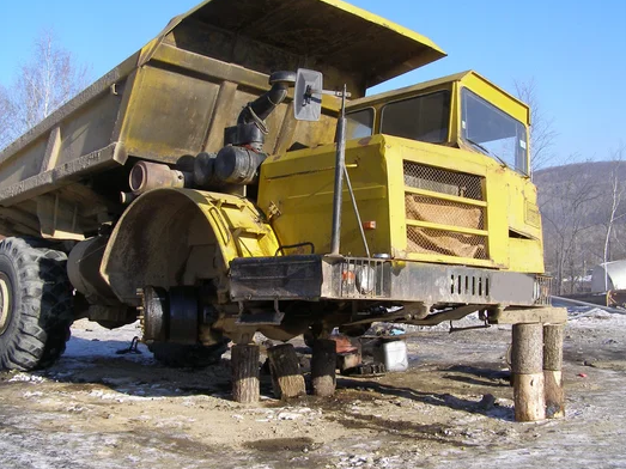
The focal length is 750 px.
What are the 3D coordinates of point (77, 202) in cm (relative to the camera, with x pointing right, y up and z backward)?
(-252, 34, -803)

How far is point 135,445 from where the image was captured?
4.64 metres

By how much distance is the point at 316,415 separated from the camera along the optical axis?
18.6ft

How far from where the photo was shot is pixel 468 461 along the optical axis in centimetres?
427

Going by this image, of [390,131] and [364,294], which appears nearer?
[364,294]

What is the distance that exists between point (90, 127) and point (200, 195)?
7.04ft

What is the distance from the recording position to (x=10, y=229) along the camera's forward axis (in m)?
9.33

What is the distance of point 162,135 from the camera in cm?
689

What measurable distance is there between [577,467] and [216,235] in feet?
9.44

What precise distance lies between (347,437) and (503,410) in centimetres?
163

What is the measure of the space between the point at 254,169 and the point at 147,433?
2.30m

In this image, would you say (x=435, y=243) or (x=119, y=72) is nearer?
(x=435, y=243)

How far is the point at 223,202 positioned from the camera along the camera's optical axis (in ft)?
18.9

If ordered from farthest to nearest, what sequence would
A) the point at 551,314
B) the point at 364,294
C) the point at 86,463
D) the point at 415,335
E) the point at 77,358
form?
the point at 415,335, the point at 77,358, the point at 551,314, the point at 364,294, the point at 86,463

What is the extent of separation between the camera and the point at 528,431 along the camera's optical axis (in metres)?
5.14

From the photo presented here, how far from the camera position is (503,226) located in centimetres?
572

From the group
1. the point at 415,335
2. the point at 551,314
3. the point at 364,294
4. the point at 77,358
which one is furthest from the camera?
the point at 415,335

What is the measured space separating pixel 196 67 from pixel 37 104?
2910 centimetres

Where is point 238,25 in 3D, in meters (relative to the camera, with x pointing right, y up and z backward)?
(-0.67, 1.87, -6.77)

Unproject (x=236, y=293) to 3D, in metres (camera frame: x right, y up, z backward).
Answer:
(-0.54, -0.42, -5.29)

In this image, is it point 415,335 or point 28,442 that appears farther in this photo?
point 415,335

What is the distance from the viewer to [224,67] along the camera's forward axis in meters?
6.82

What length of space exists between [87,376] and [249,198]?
9.41 feet
